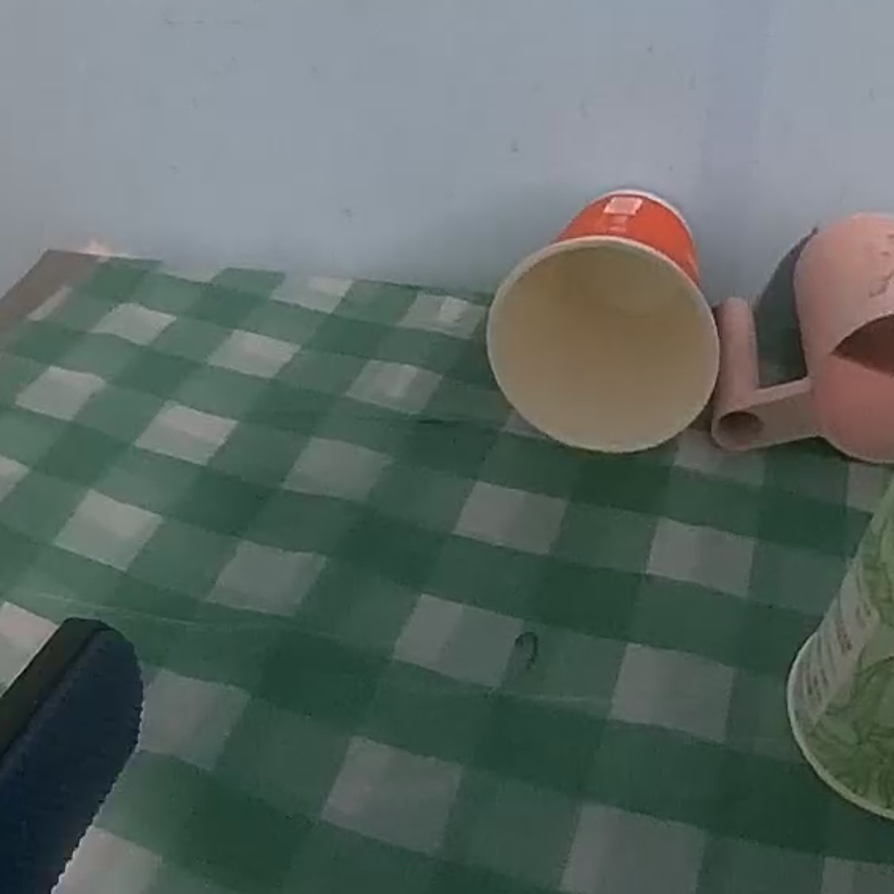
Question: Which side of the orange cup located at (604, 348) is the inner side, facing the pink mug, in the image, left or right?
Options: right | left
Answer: right

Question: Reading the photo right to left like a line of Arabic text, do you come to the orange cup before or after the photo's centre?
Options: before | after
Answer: before

